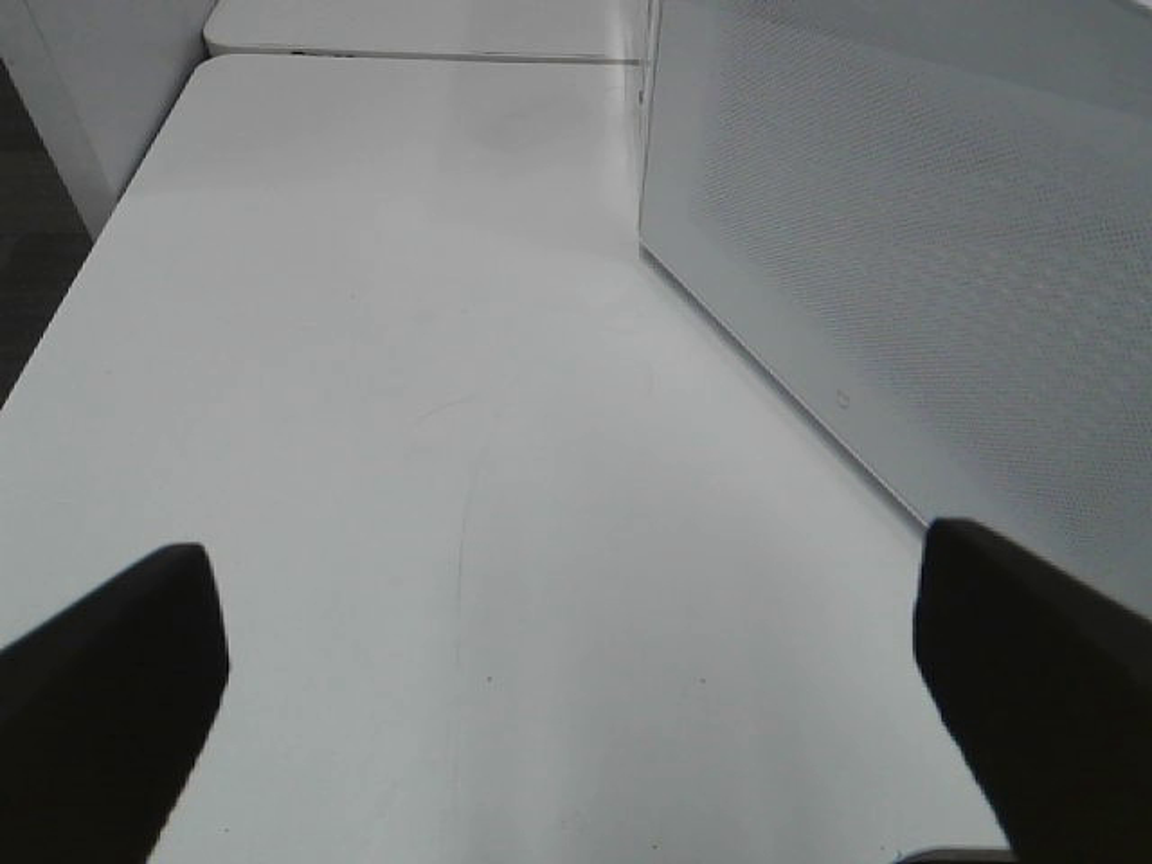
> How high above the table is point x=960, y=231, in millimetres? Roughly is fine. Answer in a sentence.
Relative to the table, the height of point x=960, y=231 is 148mm.
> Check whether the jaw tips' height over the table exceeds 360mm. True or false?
False.
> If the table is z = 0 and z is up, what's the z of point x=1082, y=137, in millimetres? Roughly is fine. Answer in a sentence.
Relative to the table, the height of point x=1082, y=137 is 202mm.
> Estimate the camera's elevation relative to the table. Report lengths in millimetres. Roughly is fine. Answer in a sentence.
The lens's height over the table is 363mm.
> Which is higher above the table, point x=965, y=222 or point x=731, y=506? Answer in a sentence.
The one that's higher is point x=965, y=222.
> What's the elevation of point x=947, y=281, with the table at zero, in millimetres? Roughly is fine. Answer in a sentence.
Relative to the table, the height of point x=947, y=281 is 126mm.
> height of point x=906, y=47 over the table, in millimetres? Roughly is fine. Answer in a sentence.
Point x=906, y=47 is 198mm above the table.
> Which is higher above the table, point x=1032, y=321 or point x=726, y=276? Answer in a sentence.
Of point x=1032, y=321 and point x=726, y=276, point x=1032, y=321 is higher.
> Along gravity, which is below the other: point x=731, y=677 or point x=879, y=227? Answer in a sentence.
Of point x=731, y=677 and point x=879, y=227, point x=731, y=677 is lower.
